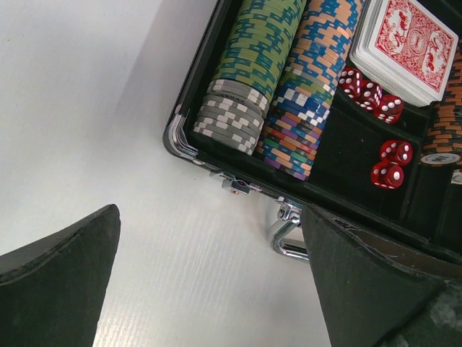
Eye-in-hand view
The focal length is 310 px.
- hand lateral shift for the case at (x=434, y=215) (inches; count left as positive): -7.6
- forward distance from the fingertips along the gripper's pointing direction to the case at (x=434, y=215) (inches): 2.4
